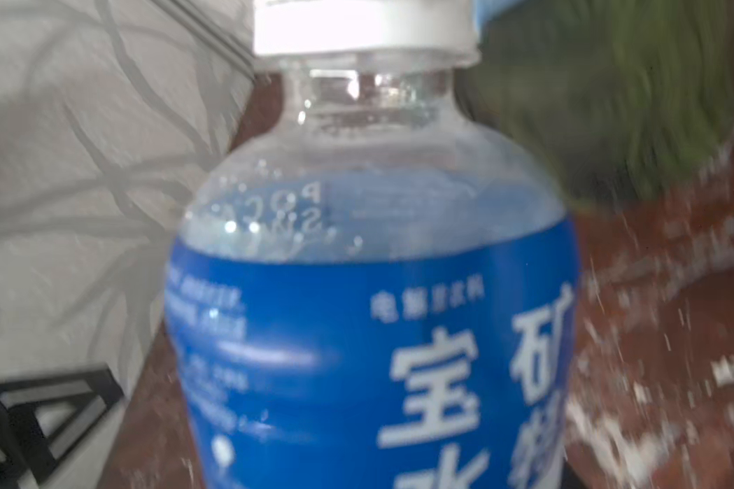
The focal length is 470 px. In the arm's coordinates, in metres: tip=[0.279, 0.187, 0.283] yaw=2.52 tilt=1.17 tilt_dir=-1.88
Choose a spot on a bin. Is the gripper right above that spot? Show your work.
Bin: at (647, 65)
Where the gripper would land: (388, 468)
Gap right in the image ≈ 0.074 m
Gap up in the image ≈ 0.178 m
Image right, in the arm's axes = (cos(yaw), sin(yaw)) = (cos(2.52), sin(2.52)) = (-0.813, 0.582)
Image up, in the arm's axes = (-sin(yaw), cos(yaw)) = (-0.582, -0.813)
Move = gap right · image right + gap up · image up = 0.074 · (-0.813, 0.582) + 0.178 · (-0.582, -0.813) = (-0.164, -0.102) m
Goal = tip + move = (0.279, 0.187) + (-0.164, -0.102) = (0.115, 0.085) m
Distance to move = √((-0.164)² + (-0.102)²) = 0.193 m
Lined up (within 0.02 m)? 0.193 ≥ 0.02, so no
